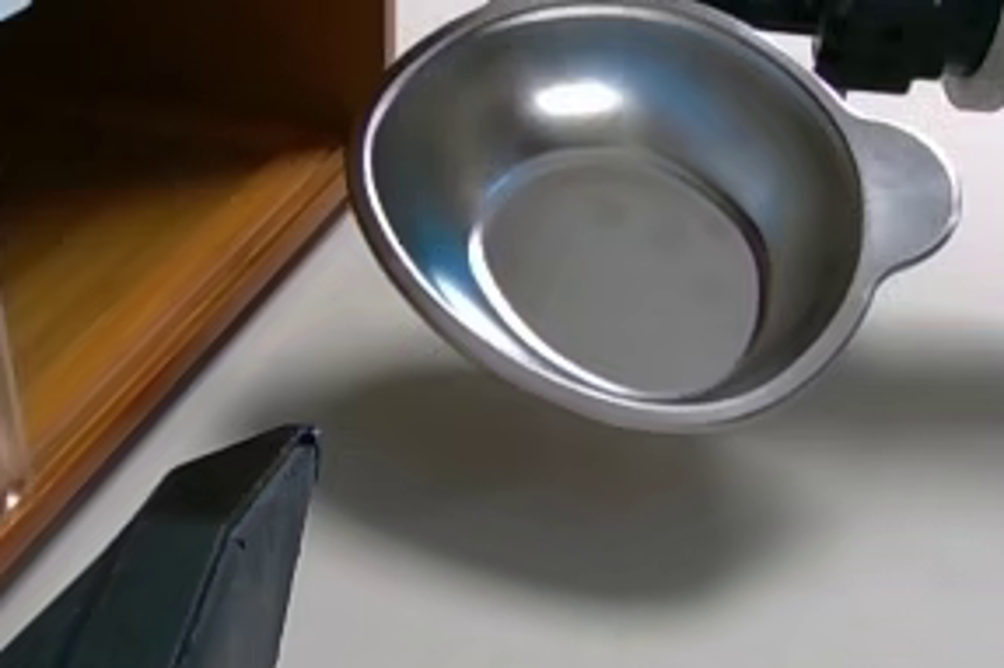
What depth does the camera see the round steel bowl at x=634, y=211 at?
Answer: 38 cm
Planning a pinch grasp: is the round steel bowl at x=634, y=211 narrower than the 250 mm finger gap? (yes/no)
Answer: yes
